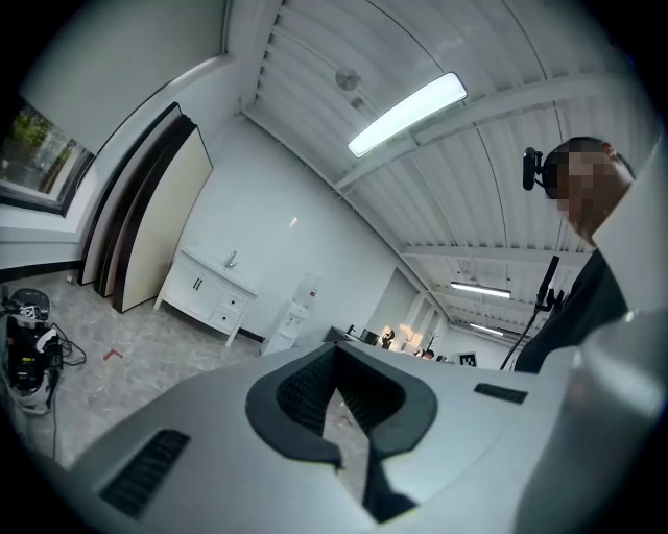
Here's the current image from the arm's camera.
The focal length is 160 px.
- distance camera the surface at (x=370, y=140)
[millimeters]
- 1251 mm
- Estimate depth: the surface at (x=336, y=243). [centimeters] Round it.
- 279 cm
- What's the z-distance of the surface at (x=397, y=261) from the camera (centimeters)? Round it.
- 362 cm
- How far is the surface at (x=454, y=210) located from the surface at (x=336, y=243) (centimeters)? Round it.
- 193 cm
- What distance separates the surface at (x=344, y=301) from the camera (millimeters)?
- 2965 mm
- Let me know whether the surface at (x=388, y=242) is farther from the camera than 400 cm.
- No
